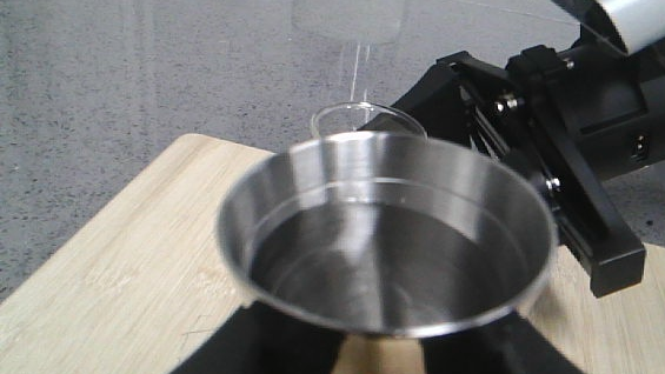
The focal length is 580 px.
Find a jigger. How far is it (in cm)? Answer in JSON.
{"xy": [378, 246], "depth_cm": 11.1}
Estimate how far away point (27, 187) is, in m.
0.30
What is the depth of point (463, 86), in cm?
28.5
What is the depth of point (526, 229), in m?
0.10
